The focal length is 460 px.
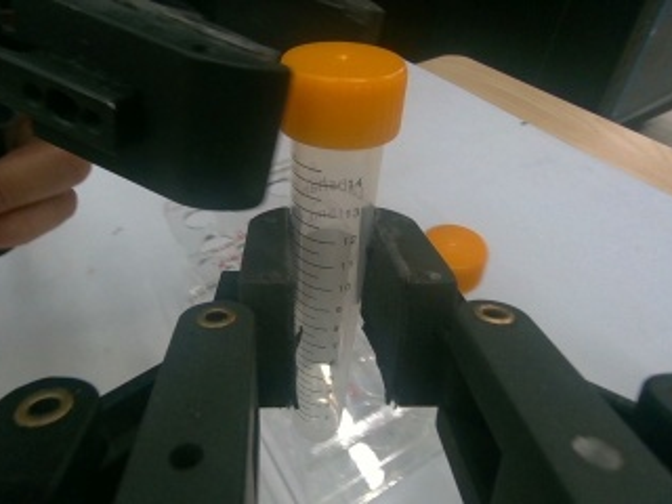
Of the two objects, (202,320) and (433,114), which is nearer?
(202,320)

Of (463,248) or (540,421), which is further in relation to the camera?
(463,248)

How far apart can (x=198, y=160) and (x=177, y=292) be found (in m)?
0.241

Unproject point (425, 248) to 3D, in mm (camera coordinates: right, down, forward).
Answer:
(16, -1, 85)

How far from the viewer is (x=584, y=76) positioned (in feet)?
4.373

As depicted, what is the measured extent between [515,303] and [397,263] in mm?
224

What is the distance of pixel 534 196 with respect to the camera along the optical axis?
35.5 centimetres

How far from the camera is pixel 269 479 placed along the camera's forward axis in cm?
20.4

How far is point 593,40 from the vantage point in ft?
4.150

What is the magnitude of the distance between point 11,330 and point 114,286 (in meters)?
0.064

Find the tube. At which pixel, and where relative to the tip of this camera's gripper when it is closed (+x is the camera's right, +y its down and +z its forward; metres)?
[326, 274], offset (-0.001, -0.002, -0.023)

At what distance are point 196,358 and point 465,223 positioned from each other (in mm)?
296

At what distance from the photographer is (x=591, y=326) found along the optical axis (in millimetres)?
270

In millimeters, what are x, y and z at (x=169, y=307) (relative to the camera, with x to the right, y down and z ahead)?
(-103, 34, 275)

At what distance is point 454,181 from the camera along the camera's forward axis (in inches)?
14.49

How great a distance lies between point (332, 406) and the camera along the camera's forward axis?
11.9 cm

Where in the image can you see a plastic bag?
(345, 446)

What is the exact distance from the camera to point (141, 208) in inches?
13.46

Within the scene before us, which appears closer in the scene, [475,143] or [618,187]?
[618,187]
